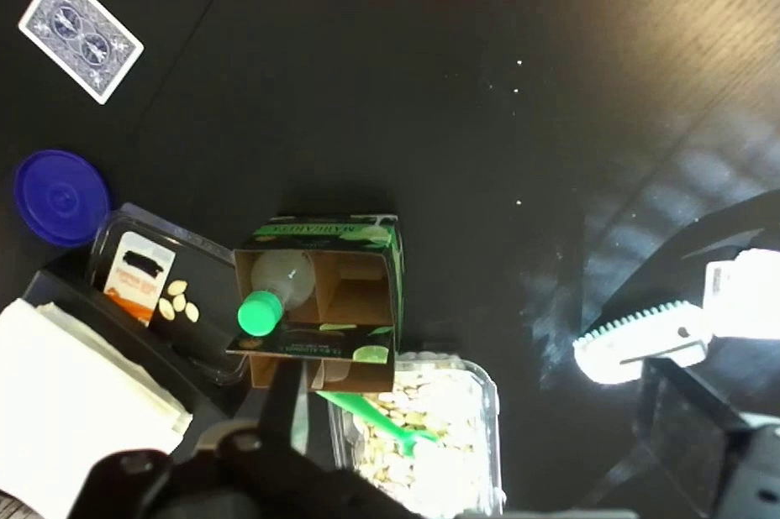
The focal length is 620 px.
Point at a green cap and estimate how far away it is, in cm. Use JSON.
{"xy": [263, 307], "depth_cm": 40.0}
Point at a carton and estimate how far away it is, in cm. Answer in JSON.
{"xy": [338, 332], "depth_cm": 43.9}
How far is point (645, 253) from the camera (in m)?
0.518
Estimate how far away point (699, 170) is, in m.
0.488
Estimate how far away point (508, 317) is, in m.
0.554
